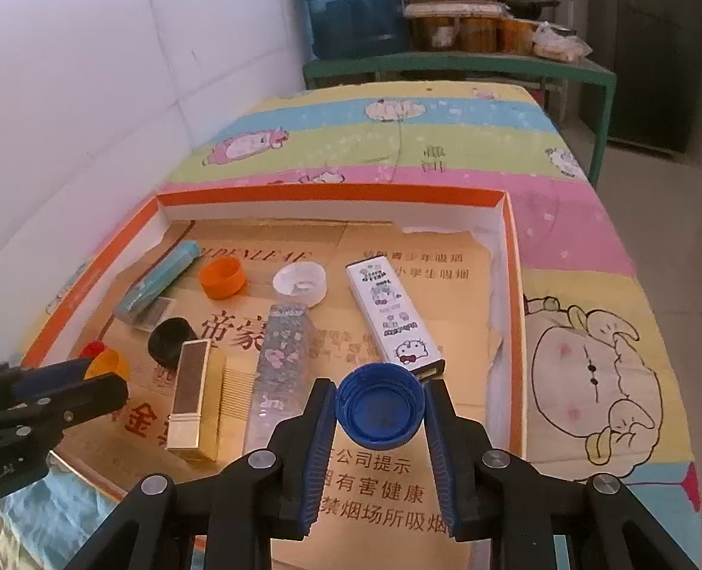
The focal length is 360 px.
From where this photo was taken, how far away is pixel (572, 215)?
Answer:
Maybe 24.5 centimetres.
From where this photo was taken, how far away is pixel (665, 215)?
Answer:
Maybe 101.7 centimetres.
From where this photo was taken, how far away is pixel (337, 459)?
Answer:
Maybe 14.5 centimetres.
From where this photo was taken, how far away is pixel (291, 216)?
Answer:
Maybe 27.7 centimetres.
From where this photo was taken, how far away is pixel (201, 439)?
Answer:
Maybe 14.3 centimetres.
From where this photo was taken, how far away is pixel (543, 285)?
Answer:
Maybe 19.9 centimetres.
